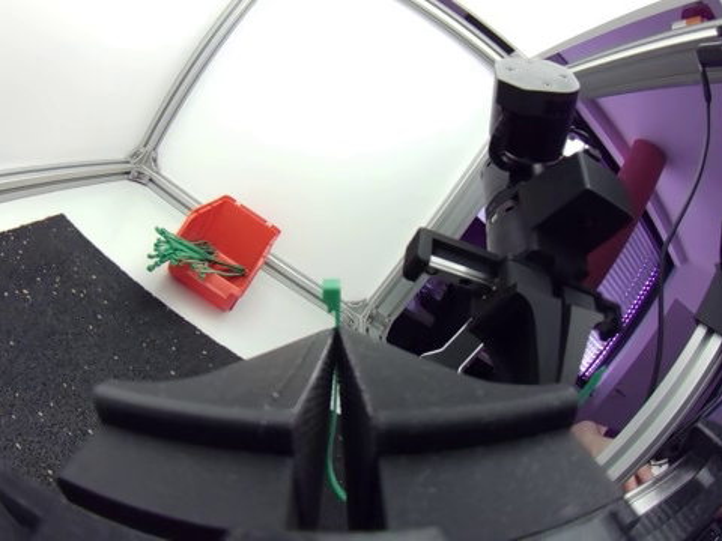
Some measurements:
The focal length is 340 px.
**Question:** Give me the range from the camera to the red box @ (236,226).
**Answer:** 680 millimeters.

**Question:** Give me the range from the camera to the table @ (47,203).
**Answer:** 391 millimeters.

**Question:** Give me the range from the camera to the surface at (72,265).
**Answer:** 343 millimeters.

